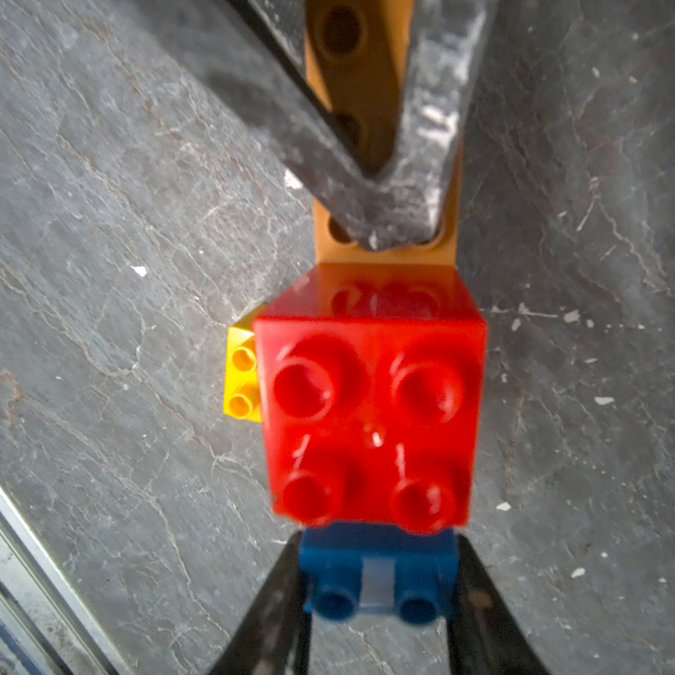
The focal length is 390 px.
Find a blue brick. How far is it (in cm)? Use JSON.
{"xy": [373, 568], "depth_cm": 7.9}
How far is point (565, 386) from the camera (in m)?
0.153
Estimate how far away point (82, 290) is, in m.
0.158
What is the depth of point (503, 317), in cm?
14.7
